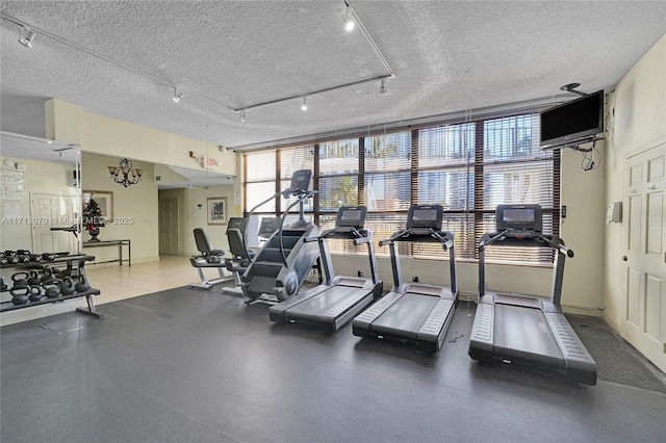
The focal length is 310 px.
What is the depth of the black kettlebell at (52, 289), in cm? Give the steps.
Edge pixels: (51, 279), (51, 298)
True size ≈ 25.6 cm
Apparent size = 298 − 279 = 19 px
Depth = focal length × true size ÷ apparent size = 310 × 25.6 ÷ 19 = 417.7 cm
